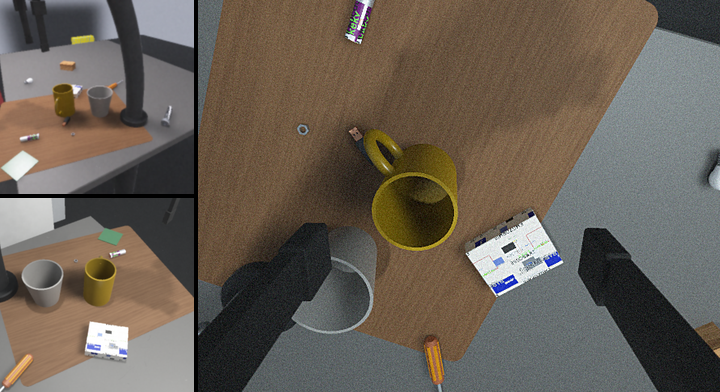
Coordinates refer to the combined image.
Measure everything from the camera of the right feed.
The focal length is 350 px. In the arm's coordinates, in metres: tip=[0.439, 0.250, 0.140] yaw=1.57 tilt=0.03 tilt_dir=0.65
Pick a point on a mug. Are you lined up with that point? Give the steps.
Mug: at (413, 199)
Going straight down, the gripper lands at: (453, 131)
Offset right in the image ≈ -0.041 m
Offset up in the image ≈ -0.072 m
Image right, in the arm's axes = (cos(yaw), sin(yaw)) = (cos(1.57), sin(1.57)) = (0.001, 1.000)
Image up, in the arm's axes = (-sin(yaw), cos(yaw)) = (-1.000, 0.001)
Move = offset right * image right + offset up * image up = -0.041 * (0.001, 1.000) + (-0.072) * (-1.000, 0.001) = (0.072, -0.041) m
Target = tip + move = (0.439, 0.250) + (0.072, -0.041) = (0.511, 0.209) m
Distance to move = sqrt(0.072^2 + (-0.041)^2) = 0.083 m
Lined up (within 0.02 m)? 0.083 >= 0.02, so no
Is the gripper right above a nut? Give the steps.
Nut: at (300, 130)
Going straight down, the gripper lands at: (453, 131)
Offset right in the image ≈ -0.149 m
Offset up in the image ≈ -0.001 m
Image right, in the arm's axes = (cos(yaw), sin(yaw)) = (cos(1.57), sin(1.57)) = (0.001, 1.000)
Image up, in the arm's axes = (-sin(yaw), cos(yaw)) = (-1.000, 0.001)
Move = offset right * image right + offset up * image up = -0.149 * (0.001, 1.000) + (-0.001) * (-1.000, 0.001) = (0.001, -0.149) m
Target = tip + move = (0.439, 0.250) + (0.001, -0.149) = (0.440, 0.101) m
Distance to move = sqrt(0.001^2 + (-0.149)^2) = 0.149 m
Lined up (within 0.02 m)? 0.149 >= 0.02, so no
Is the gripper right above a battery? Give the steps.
Battery: at (358, 20)
Going straight down, the gripper lands at: (453, 131)
Offset right in the image ≈ -0.082 m
Offset up in the image ≈ 0.096 m
Image right, in the arm's axes = (cos(yaw), sin(yaw)) = (cos(1.57), sin(1.57)) = (0.001, 1.000)
Image up, in the arm's axes = (-sin(yaw), cos(yaw)) = (-1.000, 0.001)
Move = offset right * image right + offset up * image up = -0.082 * (0.001, 1.000) + 0.096 * (-1.000, 0.001) = (-0.096, -0.082) m
Target = tip + move = (0.439, 0.250) + (-0.096, -0.082) = (0.343, 0.168) m
Distance to move = sqrt((-0.096)^2 + (-0.082)^2) = 0.126 m
Lined up (within 0.02 m)? 0.126 >= 0.02, so no
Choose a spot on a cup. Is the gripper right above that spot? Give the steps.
Cup: at (343, 284)
Going straight down, the gripper lands at: (453, 131)
Offset right in the image ≈ -0.118 m
Offset up in the image ≈ -0.165 m
Image right, in the arm's axes = (cos(yaw), sin(yaw)) = (cos(1.57), sin(1.57)) = (0.001, 1.000)
Image up, in the arm's axes = (-sin(yaw), cos(yaw)) = (-1.000, 0.001)
Move = offset right * image right + offset up * image up = -0.118 * (0.001, 1.000) + (-0.165) * (-1.000, 0.001) = (0.165, -0.118) m
Target = tip + move = (0.439, 0.250) + (0.165, -0.118) = (0.604, 0.132) m
Distance to move = sqrt(0.165^2 + (-0.118)^2) = 0.203 m
Lined up (within 0.02 m)? 0.203 >= 0.02, so no
